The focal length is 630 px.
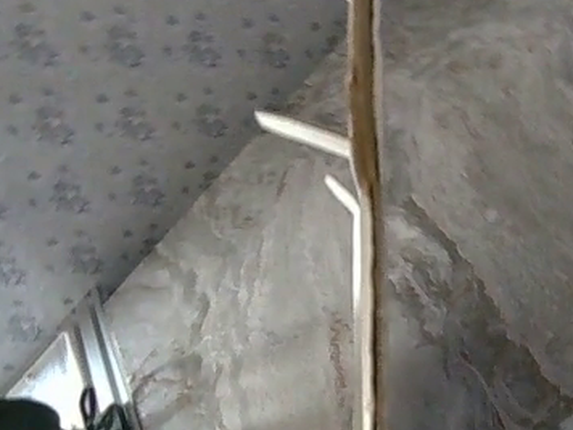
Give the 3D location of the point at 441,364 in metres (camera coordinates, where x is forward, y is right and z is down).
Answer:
(0.428, 0.109, 0.106)

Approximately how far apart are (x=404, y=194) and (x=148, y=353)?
1.061 ft

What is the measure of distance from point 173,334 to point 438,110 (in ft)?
1.152

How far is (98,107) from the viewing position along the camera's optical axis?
2.433ft

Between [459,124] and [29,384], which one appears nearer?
[459,124]

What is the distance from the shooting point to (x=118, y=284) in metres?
0.833

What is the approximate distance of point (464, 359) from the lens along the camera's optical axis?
0.419m

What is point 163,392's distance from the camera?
0.624 metres

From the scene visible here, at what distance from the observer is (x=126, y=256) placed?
835mm

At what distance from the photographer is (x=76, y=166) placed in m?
0.761

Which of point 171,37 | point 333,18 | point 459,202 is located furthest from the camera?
point 333,18

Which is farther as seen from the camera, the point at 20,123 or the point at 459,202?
the point at 20,123

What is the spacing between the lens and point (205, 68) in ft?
2.519

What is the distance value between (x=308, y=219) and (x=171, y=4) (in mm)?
294

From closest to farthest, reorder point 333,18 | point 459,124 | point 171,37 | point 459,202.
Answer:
1. point 459,202
2. point 459,124
3. point 171,37
4. point 333,18

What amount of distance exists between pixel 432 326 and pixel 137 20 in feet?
1.554

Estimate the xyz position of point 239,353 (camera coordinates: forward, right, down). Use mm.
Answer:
(580, -42, 127)

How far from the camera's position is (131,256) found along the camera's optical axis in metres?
0.836

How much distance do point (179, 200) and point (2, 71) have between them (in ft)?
0.792

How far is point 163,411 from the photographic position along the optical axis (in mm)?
608

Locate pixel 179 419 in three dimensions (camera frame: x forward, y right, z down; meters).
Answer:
(0.586, -0.098, 0.189)

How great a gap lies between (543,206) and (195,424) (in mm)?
355

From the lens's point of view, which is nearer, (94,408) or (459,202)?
(459,202)
